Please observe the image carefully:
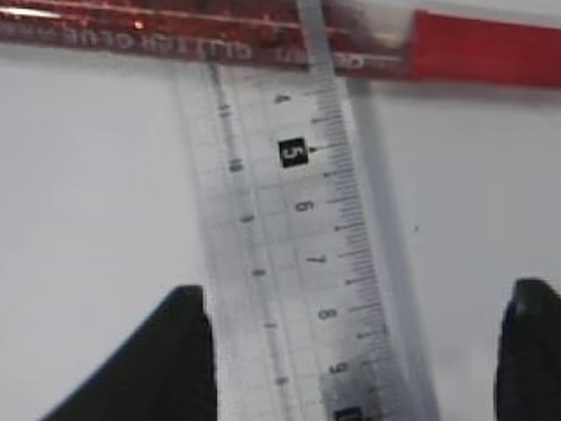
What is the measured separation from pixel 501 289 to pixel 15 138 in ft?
0.328

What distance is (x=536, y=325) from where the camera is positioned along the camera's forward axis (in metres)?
0.102

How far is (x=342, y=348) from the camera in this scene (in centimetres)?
16.8

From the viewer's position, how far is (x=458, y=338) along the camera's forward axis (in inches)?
6.91

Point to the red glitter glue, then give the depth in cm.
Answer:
[218,33], 15.8 cm

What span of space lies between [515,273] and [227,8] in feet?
0.252

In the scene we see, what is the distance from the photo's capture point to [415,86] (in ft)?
0.558

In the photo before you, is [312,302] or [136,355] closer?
[136,355]

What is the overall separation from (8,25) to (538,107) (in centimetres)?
10.1

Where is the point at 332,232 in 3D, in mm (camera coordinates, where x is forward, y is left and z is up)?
(164, -10, -4)

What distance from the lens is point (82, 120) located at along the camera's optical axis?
17.4 cm

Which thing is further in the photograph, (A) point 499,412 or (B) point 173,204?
(B) point 173,204

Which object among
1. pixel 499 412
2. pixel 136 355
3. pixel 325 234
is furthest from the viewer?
pixel 325 234

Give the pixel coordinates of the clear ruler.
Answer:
(307, 213)

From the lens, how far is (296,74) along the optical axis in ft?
0.526

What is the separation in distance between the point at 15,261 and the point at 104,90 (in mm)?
38

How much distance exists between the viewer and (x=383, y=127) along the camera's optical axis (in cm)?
17.1

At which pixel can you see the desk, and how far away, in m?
(4,247), 0.178 m

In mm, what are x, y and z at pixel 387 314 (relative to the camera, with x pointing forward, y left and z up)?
(176, -21, -21)

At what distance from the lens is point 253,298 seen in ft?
0.560
